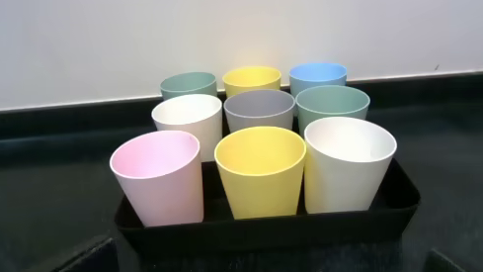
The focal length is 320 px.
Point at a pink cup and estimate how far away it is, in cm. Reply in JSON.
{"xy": [155, 161], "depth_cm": 28.1}
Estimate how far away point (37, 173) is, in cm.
42.5
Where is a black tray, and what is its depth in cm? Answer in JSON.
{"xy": [223, 234], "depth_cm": 26.2}
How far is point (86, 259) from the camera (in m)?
0.08
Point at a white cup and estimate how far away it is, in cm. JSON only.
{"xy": [351, 143], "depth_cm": 28.1}
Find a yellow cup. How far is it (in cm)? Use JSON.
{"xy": [261, 152], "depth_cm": 28.6}
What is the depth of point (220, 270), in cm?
26.9
